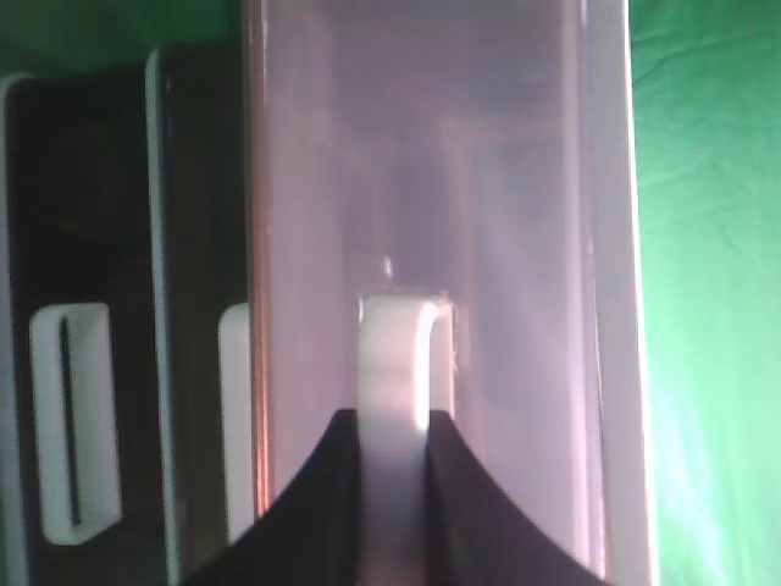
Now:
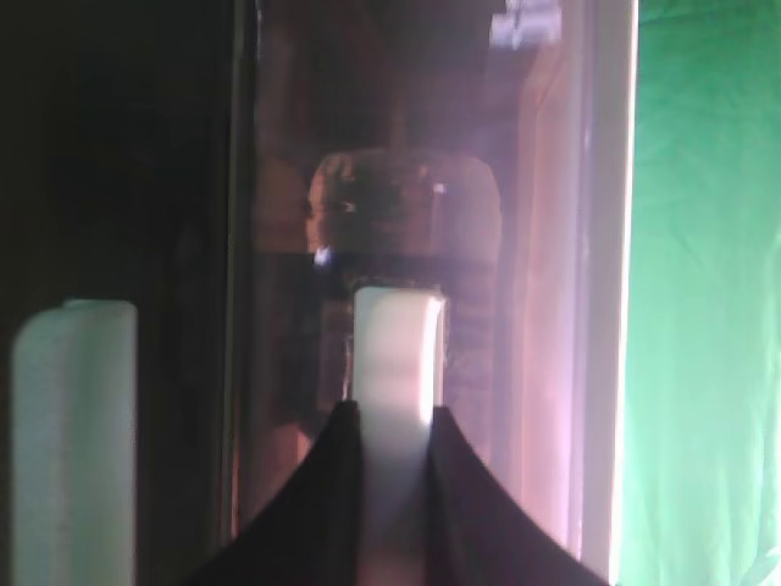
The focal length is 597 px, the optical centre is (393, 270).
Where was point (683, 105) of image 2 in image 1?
[718, 122]
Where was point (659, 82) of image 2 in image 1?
[693, 104]
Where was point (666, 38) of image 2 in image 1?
[696, 65]
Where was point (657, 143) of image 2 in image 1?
[696, 157]
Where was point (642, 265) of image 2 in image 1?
[693, 267]
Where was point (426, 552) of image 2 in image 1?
on the gripper
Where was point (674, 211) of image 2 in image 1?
[718, 216]
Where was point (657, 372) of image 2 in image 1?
[717, 363]
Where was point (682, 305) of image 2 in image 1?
[735, 300]
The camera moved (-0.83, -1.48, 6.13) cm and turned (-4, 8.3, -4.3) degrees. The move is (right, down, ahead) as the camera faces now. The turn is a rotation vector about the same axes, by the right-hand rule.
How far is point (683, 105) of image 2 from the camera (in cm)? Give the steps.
Match in image 1: (718, 122)
Lens distortion: small
With the camera's turn undone = (718, 122) rotated by (4, -8.3, 4.3) degrees = (629, 109)
Disparity in x = 629 - 683 = -54 px
Pixels from centre = 629 - 393 = 236 px
Depth = (focal length * move right - pixels from centre * move ahead) / disparity = (597 * (-0.83) - 236 * 6.13) / (-54) = (-495.51 - 1446.68) / (-54) = -1942.19 / (-54) = 36.0 cm
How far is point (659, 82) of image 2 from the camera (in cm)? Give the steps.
Match in image 1: (693, 104)
Lens distortion: small
With the camera's turn undone = (693, 104) rotated by (4, -8.3, 4.3) degrees = (609, 89)
Disparity in x = 609 - 659 = -50 px
Pixels from centre = 609 - 393 = 216 px
Depth = (focal length * move right - pixels from centre * move ahead) / disparity = (597 * (-0.83) - 216 * 6.13) / (-50) = (-495.51 - 1324.08) / (-50) = -1819.59 / (-50) = 36.4 cm
